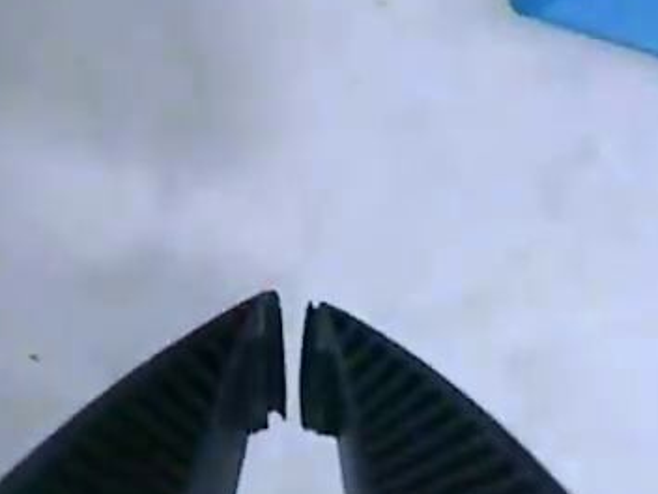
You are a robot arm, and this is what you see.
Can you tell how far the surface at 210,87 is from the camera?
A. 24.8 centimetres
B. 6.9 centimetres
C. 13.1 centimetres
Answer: C
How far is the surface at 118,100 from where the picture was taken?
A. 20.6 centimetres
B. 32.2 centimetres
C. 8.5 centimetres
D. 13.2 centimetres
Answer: D
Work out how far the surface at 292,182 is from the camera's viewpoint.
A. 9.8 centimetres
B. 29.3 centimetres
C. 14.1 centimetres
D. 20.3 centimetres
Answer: C
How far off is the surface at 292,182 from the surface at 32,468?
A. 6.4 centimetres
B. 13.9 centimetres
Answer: A
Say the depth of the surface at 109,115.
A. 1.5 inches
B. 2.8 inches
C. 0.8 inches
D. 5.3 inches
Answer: D
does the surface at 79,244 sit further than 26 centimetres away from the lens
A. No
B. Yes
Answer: A
